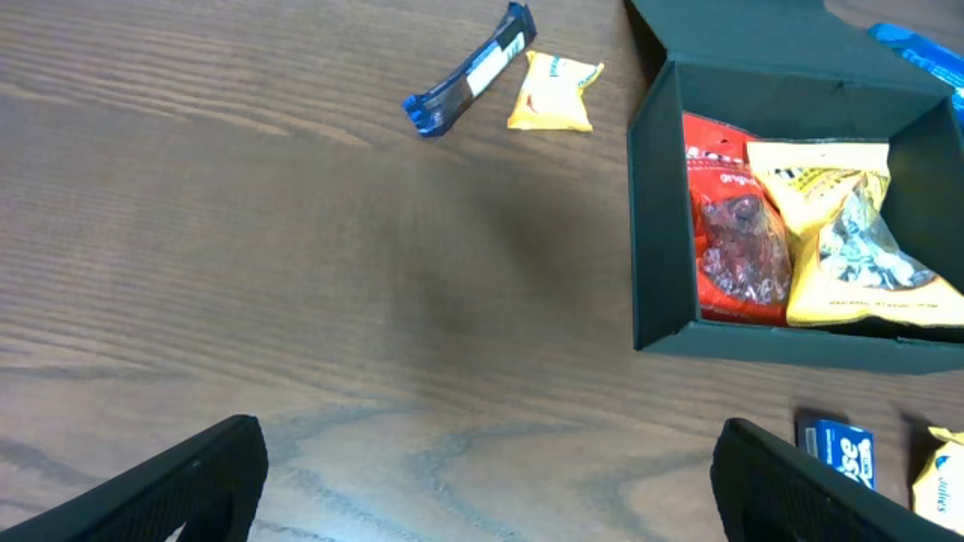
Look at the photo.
Is the pointing axis of your fingers within 2 cm of the dark blue snack packet @ x=433, y=107? (Y/N) N
Is the pointing axis of your fingers within 3 cm of the yellow bag @ x=550, y=110? (Y/N) N
In the photo, does the red bag @ x=744, y=271 appear to the left of the hand? (Y/N) N
What distance along the pointing axis separates the jaws from the red bag @ x=744, y=271, in centimetres? Number only. 21.0
